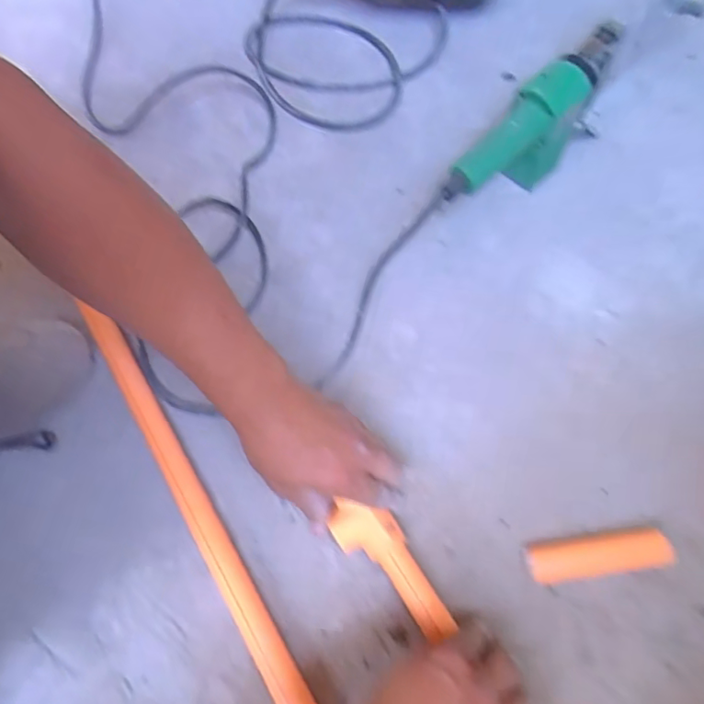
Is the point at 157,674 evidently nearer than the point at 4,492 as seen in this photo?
Yes

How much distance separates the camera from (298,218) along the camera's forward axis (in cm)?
60.5

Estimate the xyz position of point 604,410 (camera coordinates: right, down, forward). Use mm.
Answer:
(231, 53, 494)

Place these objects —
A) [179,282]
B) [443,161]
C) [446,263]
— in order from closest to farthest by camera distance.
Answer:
[179,282] < [446,263] < [443,161]

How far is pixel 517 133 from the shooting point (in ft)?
1.678

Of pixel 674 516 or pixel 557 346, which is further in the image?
pixel 557 346

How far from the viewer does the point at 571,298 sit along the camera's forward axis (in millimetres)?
546

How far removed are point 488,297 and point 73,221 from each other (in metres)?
0.388

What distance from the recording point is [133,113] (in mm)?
694

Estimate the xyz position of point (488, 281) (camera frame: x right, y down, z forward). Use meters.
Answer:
(0.141, -0.072, 0.557)

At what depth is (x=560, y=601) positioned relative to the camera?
1.427 ft

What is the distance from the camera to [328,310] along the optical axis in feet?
1.820

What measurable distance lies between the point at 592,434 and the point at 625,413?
35 millimetres

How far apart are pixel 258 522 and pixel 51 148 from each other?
329 mm

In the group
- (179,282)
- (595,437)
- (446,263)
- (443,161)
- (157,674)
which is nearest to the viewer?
(179,282)

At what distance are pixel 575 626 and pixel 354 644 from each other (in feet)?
0.581

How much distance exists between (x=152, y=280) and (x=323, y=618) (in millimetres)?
305

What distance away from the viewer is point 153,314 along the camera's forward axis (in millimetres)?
344

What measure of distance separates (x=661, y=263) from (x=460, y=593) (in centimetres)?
38.6

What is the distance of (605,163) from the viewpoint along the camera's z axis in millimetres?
607

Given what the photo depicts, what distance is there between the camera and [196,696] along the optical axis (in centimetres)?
42.6

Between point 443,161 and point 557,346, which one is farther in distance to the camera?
point 443,161

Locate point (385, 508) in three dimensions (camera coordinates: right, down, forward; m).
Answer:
(0.028, 0.130, 0.447)
